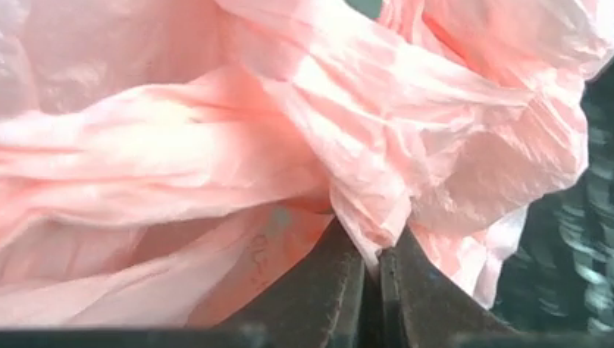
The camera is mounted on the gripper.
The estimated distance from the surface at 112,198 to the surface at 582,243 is 0.58 meters.
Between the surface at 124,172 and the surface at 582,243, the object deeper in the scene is the surface at 582,243.
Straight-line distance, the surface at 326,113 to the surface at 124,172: 0.04 meters.
